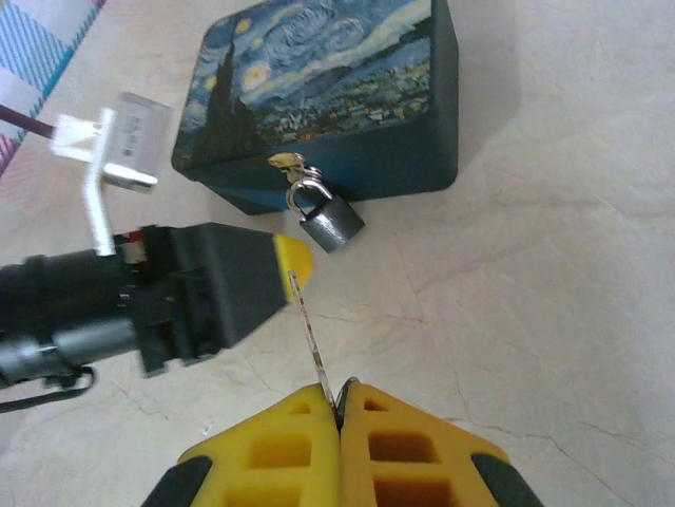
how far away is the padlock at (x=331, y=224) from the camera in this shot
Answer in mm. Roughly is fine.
261 mm.
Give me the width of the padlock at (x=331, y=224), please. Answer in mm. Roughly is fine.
30 mm.
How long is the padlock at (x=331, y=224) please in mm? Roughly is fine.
51 mm.
